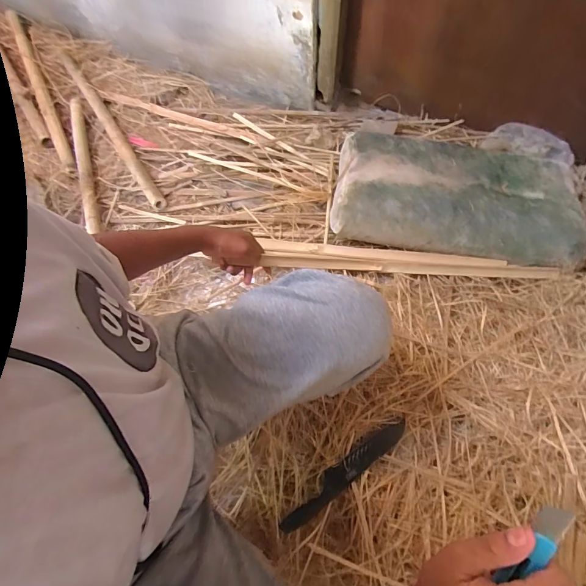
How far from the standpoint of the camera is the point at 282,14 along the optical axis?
2.896 feet

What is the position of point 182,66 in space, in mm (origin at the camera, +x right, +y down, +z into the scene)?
(-358, -737, 1142)

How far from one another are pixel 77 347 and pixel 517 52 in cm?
116.9

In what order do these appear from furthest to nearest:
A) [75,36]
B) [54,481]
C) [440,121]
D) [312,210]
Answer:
[75,36] → [440,121] → [312,210] → [54,481]

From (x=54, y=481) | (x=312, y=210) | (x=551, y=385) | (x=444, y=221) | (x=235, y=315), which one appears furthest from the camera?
(x=312, y=210)

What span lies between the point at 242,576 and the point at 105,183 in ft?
3.331

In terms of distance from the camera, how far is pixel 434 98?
1077mm

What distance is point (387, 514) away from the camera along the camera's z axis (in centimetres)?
63.8

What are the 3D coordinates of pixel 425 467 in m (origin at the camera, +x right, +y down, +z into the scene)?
(0.247, 0.327, 0.658)

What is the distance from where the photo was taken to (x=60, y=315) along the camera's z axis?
249mm

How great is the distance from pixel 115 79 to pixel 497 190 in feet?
4.092

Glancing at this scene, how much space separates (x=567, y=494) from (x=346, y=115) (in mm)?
1089

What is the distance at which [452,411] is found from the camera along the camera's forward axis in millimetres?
704

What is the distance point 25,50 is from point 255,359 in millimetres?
1408

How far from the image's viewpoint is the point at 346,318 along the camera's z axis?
416 millimetres

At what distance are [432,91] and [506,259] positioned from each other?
578mm

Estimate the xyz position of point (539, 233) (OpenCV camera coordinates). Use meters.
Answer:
(0.558, -0.135, 0.795)

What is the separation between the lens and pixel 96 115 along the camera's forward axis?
110.6cm

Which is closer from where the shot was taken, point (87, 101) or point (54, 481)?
point (54, 481)

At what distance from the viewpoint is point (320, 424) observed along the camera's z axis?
2.343 ft

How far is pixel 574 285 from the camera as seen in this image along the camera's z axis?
2.715ft

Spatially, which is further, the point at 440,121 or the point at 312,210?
the point at 440,121

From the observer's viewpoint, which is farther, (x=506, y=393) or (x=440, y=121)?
(x=440, y=121)
